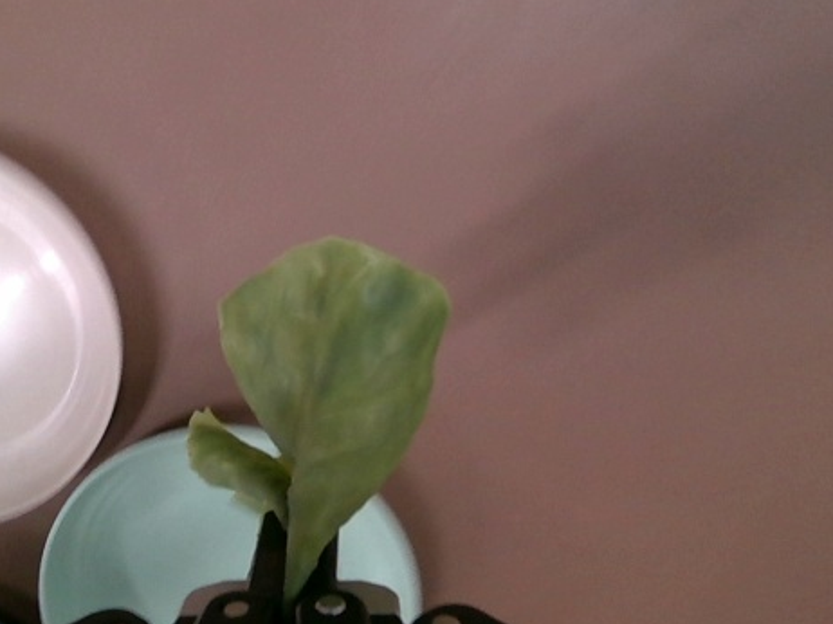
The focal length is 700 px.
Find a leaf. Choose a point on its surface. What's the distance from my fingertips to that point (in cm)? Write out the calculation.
Where the fingertips would meet: pixel (301, 545), depth ≈ 16.4 cm
Leaf: pixel (231, 464), depth ≈ 15.5 cm
Ahead = object depth - fingertip depth = 15.5 - 16.4 = -0.9 cm
Right of the fingertips ≈ -1.5 cm
Down from the fingertips ≈ -2.1 cm
Distance = sqrt(ahead^2 + right^2 + down^2) = sqrt((-0.9)^2 + (-1.5)^2 + (-2.1)^2) = 2.7 cm
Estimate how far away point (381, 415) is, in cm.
14.0
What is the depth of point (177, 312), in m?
0.349
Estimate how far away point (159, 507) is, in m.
0.367
